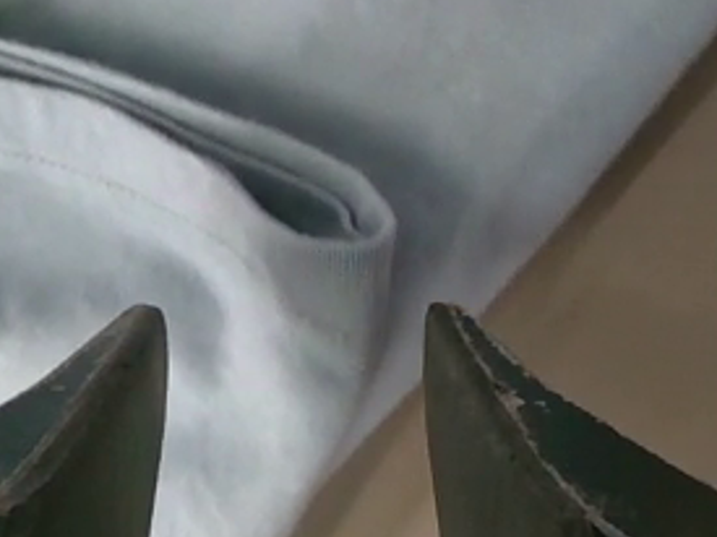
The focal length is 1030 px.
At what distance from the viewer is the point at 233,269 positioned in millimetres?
164

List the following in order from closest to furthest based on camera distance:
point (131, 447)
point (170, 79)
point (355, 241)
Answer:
point (131, 447) < point (355, 241) < point (170, 79)

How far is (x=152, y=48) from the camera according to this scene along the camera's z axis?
180 mm

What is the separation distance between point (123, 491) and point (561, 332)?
78mm

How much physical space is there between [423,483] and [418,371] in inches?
0.85

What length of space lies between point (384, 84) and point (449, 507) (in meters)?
0.071

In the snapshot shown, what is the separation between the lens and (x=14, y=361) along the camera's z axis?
0.621 feet

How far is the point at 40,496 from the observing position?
0.082 meters

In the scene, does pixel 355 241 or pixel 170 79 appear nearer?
pixel 355 241

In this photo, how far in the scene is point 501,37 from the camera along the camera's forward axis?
154 mm

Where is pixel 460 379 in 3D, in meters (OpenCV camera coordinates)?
(0.011, 0.012, 0.118)

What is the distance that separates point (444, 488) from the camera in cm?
12.8

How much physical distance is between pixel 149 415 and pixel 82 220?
2.42 inches

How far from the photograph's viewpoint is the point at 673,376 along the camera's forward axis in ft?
0.519

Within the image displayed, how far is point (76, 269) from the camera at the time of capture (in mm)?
185

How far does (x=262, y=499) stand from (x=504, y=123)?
74 mm

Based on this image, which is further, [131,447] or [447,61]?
[447,61]

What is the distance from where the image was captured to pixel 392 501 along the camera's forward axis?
189mm

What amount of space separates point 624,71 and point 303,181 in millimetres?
51

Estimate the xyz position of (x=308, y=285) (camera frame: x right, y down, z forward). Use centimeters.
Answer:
(-0.8, 0.2, 15.6)

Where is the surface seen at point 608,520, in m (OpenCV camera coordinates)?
(0.019, 0.019, 0.079)

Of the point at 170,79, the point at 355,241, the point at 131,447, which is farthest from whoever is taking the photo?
the point at 170,79
